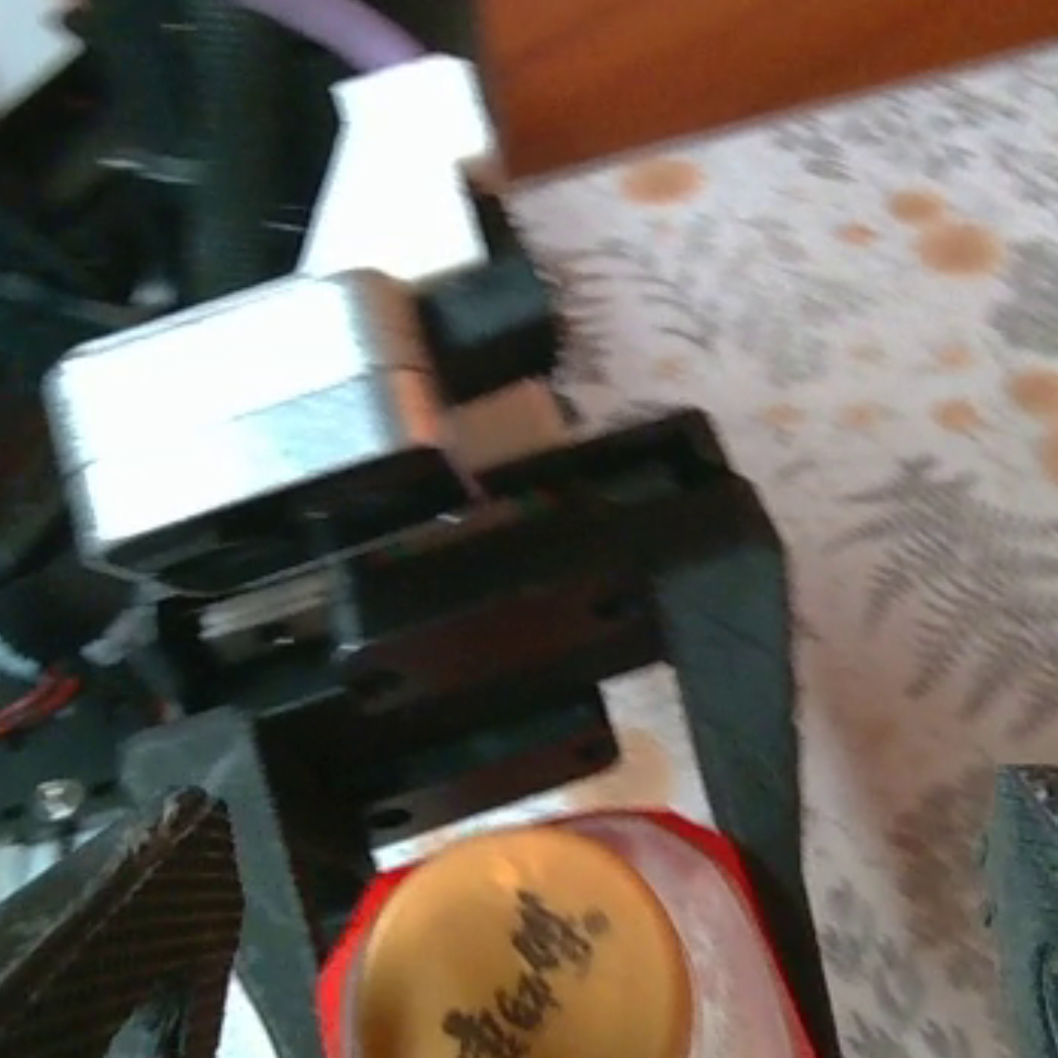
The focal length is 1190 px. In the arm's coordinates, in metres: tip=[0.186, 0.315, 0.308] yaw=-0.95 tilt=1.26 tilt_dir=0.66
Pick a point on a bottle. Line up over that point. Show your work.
Bottle: at (559, 986)
Spot straight below the gripper: (626, 889)
Offset right in the picture ≈ -0.006 m
Offset up in the picture ≈ -0.008 m
Picture right, in the arm's axes = (cos(yaw), sin(yaw)) = (cos(-0.95), sin(-0.95)) = (0.582, -0.813)
Picture up, in the arm's axes = (-sin(yaw), cos(yaw)) = (0.813, 0.582)
Move = offset right × picture right + offset up × picture up = -0.006 × (0.582, -0.813) + (-0.008) × (0.813, 0.582) = (-0.010, 0.000) m
Target = tip + move = (0.186, 0.315) + (-0.010, 0.000) = (0.176, 0.315) m
Distance to move = √((-0.010)² + 0.000²) = 0.010 m
Lined up before moving (within 0.02 m)? 0.010 < 0.02, so yes
